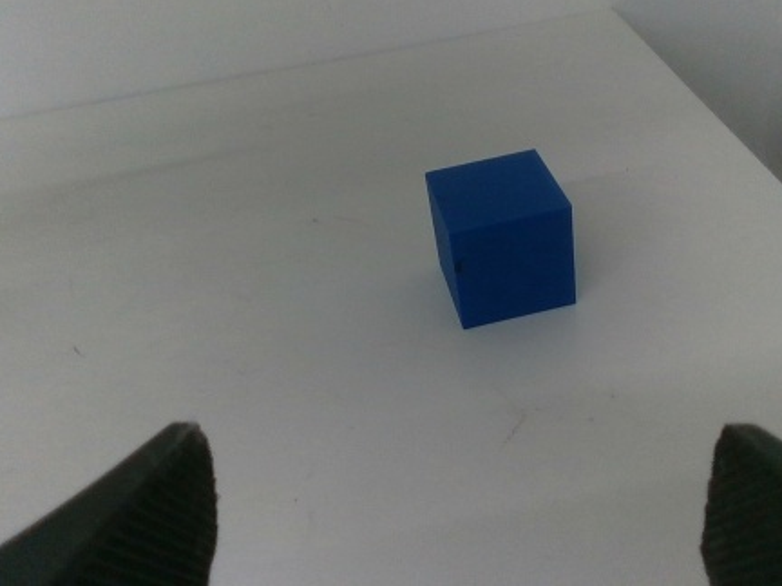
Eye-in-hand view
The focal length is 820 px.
To center on the blue cube at pixel (502, 208), the arm must translate right.
In the gripper's forward direction, the gap from the tips to the blue cube at pixel (502, 208) measures 214 mm.
